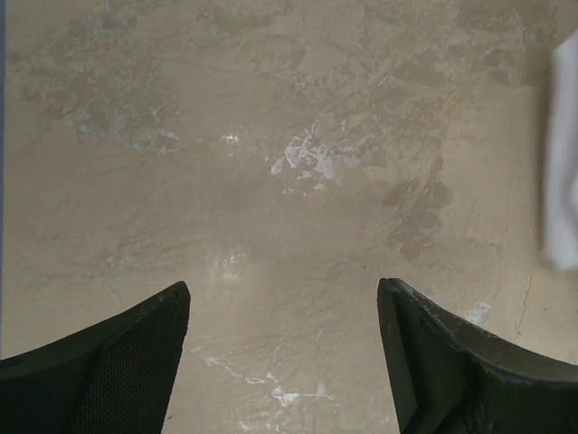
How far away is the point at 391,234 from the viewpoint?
0.870 ft

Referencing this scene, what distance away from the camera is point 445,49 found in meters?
0.273

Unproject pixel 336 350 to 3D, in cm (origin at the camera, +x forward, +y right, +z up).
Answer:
(26.2, 3.3, -9.0)

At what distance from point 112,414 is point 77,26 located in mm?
291

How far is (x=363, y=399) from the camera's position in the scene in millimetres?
259

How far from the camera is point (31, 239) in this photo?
0.277m

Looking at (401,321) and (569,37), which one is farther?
(569,37)

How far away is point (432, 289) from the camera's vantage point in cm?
26.1

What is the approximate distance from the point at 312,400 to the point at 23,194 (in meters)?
0.245

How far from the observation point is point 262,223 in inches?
10.63

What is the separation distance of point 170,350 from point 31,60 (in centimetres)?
26.6

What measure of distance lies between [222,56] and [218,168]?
8.1 centimetres

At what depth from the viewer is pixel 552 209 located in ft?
0.858

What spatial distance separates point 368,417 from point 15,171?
0.296m

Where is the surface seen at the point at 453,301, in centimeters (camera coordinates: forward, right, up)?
(26.0, 11.3, -5.8)

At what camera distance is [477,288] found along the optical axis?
260 millimetres

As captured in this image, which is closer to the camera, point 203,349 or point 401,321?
point 401,321

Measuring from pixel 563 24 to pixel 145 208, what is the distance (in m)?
0.326

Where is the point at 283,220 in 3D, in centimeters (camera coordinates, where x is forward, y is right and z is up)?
(26.9, -0.3, -0.3)

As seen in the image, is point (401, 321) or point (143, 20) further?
point (143, 20)

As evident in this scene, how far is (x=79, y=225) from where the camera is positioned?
276 millimetres
